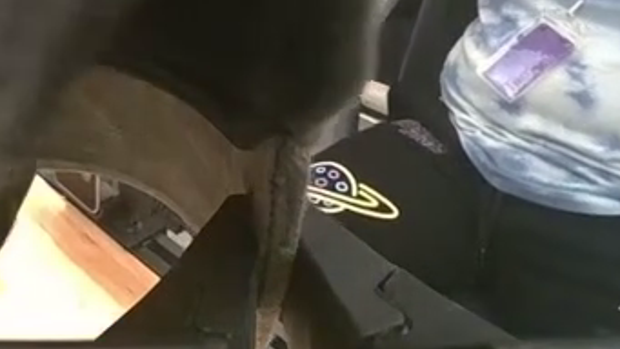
Tell me: the seated person at <613, 62> or the spot at <279, 217>, which is nearer the camera?
Answer: spot at <279, 217>
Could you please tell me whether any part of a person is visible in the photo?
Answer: Yes, part of one person.
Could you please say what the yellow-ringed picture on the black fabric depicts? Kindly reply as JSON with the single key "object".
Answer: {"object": "ringed planet"}
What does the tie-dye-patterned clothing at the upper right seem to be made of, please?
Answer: Soft fabric, perhaps cotton
